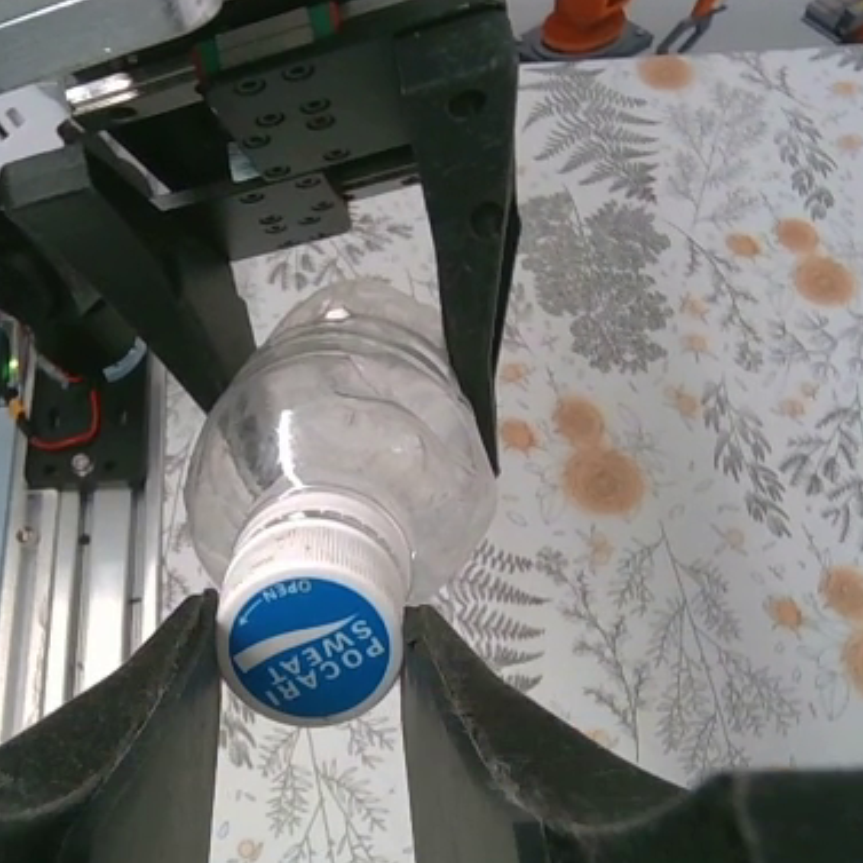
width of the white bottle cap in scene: 28 mm.
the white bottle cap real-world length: 40 mm.
